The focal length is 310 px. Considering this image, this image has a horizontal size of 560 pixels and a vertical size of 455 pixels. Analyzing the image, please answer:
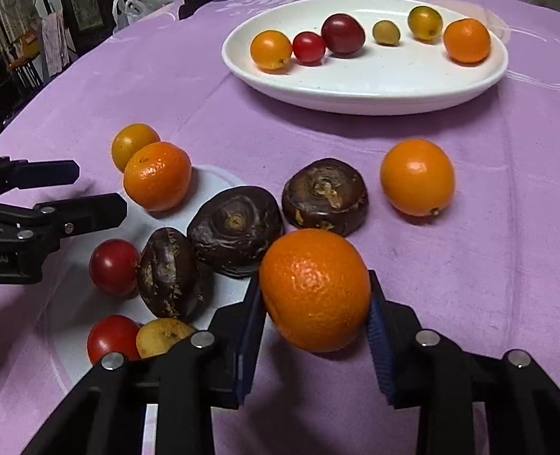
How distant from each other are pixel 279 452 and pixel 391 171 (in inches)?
5.28

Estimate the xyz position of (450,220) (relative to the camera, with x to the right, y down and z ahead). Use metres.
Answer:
(0.088, -0.003, 0.145)

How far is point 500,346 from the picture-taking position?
10.3 cm

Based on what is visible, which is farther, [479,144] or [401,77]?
[401,77]

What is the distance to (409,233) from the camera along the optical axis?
0.479 ft

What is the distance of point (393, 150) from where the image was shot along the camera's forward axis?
143mm

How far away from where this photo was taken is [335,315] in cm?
9.3

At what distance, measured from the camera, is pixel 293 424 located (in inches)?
4.20

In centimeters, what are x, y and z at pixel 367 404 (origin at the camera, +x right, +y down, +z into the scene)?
(3.2, 7.1, 10.5)

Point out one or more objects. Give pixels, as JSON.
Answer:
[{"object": "dark water chestnuts", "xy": [235, 230]}]

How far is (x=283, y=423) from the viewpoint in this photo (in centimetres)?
10.8

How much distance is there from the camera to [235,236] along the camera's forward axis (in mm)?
140

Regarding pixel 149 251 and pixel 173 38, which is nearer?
pixel 149 251

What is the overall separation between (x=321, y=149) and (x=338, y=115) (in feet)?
0.121

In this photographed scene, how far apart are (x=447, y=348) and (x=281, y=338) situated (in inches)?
3.00

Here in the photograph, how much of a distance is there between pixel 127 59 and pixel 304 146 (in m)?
0.341

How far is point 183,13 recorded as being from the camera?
1.525ft

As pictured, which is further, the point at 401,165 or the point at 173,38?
the point at 173,38
